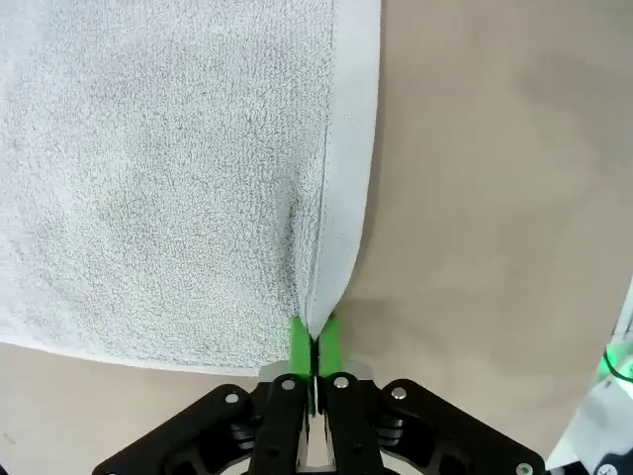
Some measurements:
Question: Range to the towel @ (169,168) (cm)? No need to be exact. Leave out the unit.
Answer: 13

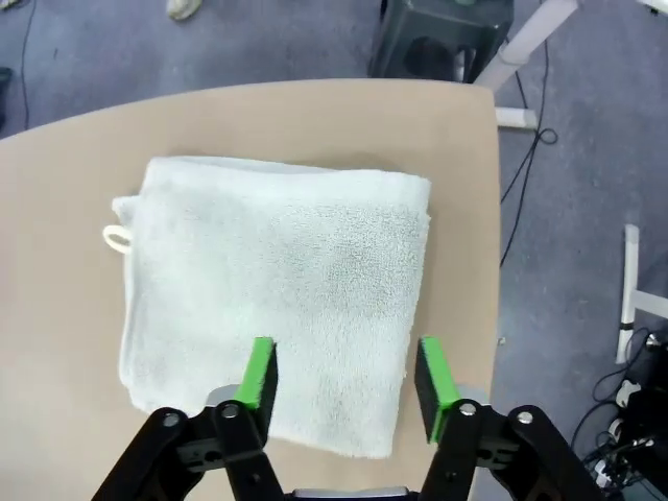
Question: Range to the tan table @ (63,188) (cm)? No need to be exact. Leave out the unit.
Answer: 24

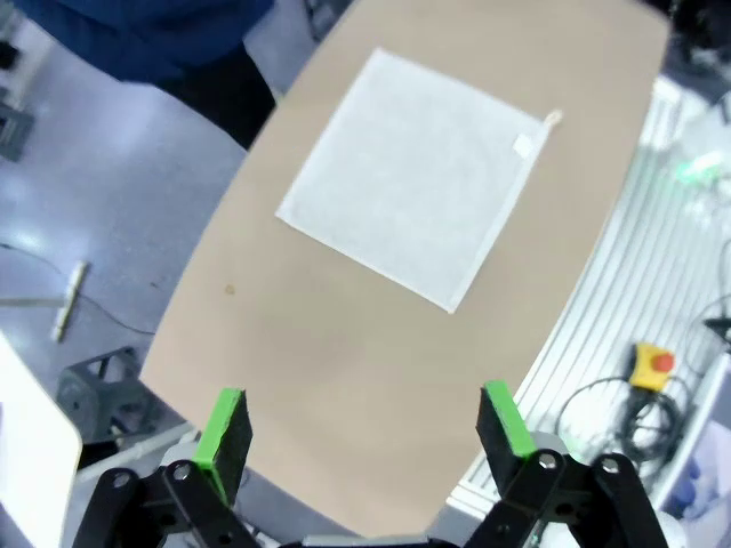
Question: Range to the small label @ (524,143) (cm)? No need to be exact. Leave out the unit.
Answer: 62

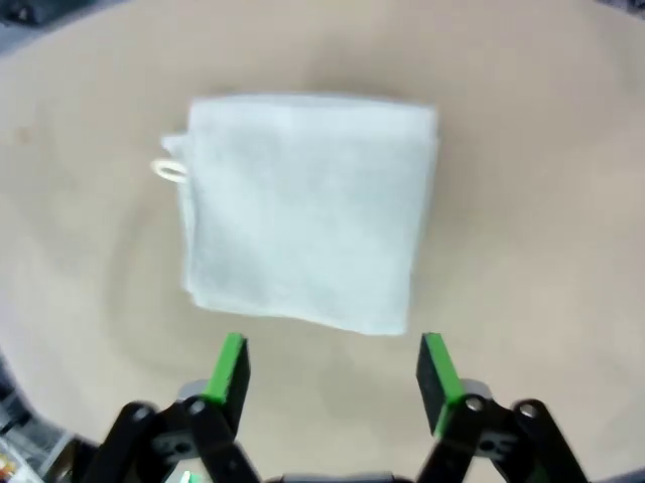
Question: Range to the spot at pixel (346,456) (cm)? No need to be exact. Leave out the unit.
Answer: 38

